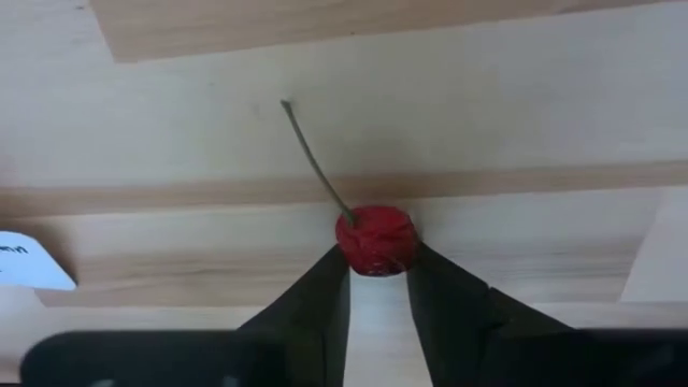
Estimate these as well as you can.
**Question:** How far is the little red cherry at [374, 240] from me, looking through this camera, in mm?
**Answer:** 86 mm

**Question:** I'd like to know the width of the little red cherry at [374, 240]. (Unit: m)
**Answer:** 0.02 m

